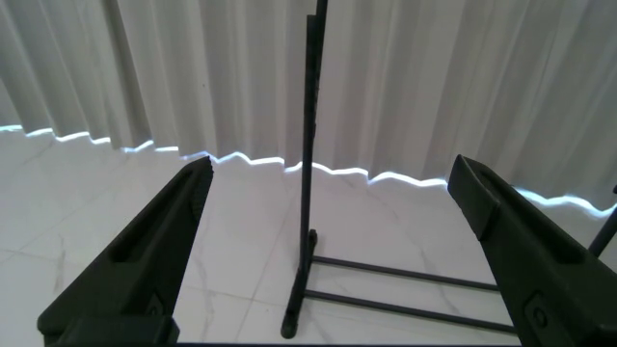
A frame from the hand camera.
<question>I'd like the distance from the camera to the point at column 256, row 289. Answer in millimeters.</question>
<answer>Close to 938 millimeters.</answer>
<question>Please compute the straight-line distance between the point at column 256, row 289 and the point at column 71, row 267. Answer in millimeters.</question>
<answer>About 580 millimeters.</answer>
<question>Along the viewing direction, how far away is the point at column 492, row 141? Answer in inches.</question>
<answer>It's roughly 51.5 inches from the lens.</answer>
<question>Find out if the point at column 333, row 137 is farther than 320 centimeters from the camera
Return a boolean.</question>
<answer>False</answer>
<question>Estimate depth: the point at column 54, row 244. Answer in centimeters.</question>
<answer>103.5 centimeters.</answer>
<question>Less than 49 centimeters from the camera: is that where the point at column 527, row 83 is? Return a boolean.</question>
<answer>False</answer>
